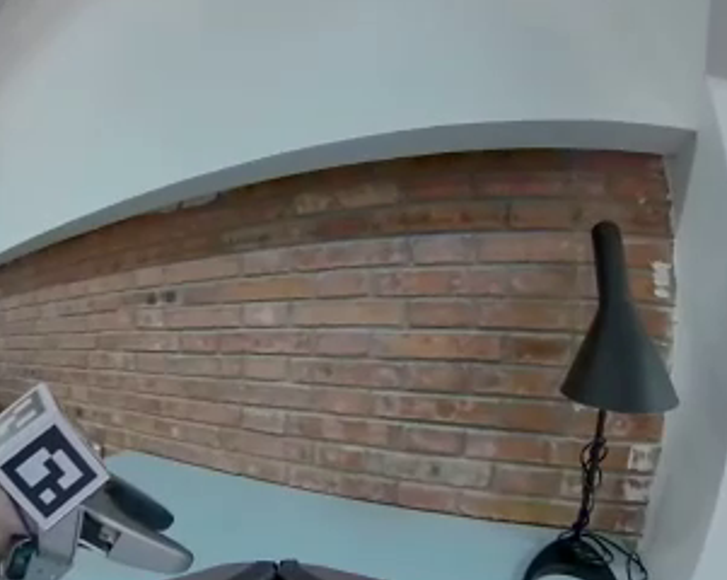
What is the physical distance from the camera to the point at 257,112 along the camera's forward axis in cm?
66.2

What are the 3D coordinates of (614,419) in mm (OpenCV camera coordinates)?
(444, 195, 574)

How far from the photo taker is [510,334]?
63.8 centimetres

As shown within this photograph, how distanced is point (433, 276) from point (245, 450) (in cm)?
54.7

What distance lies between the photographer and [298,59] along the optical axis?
65.0cm

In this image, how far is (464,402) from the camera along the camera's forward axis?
64.1 centimetres

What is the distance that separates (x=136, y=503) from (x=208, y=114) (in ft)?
2.339

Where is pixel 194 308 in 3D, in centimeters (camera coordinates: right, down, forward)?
(-39.7, 3.1, 81.4)

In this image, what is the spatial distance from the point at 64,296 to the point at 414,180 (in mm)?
1111

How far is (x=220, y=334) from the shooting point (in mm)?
786

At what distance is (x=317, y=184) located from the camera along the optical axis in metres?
0.762

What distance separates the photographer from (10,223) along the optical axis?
922mm

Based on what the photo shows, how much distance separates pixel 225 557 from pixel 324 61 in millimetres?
842

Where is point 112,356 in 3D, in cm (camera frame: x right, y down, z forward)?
(-71.3, 16.2, 88.2)

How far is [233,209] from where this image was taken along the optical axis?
81.1cm

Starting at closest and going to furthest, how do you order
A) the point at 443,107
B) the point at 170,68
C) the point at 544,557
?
the point at 544,557 < the point at 443,107 < the point at 170,68

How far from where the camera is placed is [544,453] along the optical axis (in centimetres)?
59.4

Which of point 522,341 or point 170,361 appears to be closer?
point 522,341

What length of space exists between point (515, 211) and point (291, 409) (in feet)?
1.868

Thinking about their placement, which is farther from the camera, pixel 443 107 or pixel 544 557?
pixel 443 107

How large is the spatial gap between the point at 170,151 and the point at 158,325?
426 mm

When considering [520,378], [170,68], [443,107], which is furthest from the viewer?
[170,68]
